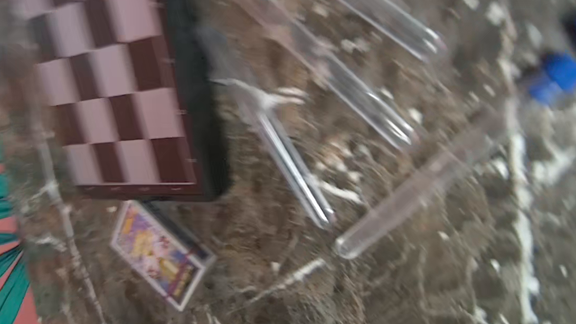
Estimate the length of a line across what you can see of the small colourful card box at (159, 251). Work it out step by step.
Actual size ≈ 8.9 cm
Endpoints: (119, 214), (196, 285)
Size in the image = √((196 − 119)² + (285 − 214)²) = 105 px
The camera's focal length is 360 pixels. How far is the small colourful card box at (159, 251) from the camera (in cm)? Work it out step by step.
Distance from the camera = focal length × actual size / size in the image = 360 × 8.9 / 105 = 30.5 cm
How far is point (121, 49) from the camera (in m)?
0.242
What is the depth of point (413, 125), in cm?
20.5
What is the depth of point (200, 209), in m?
0.291
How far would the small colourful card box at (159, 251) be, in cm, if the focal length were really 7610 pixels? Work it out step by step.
Distance from the camera = focal length × actual size / size in the image = 7610 × 8.9 / 105 = 645.0 cm
